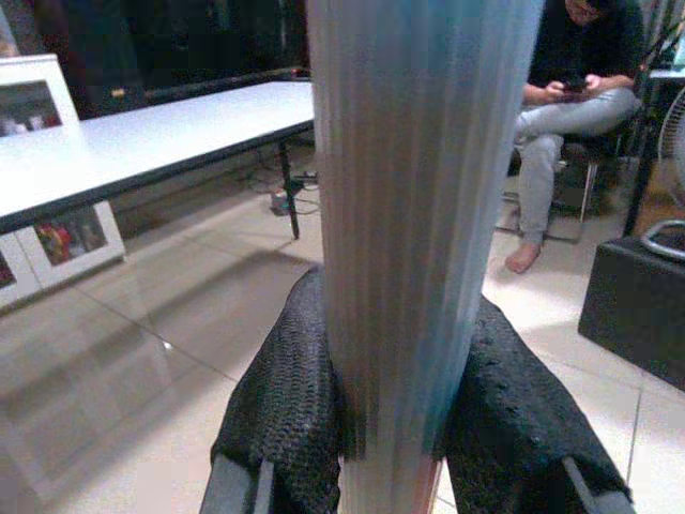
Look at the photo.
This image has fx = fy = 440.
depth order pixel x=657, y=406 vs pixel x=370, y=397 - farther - pixel x=657, y=406
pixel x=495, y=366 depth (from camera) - 62 millimetres
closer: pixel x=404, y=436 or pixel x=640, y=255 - pixel x=404, y=436
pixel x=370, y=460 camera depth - 71 millimetres
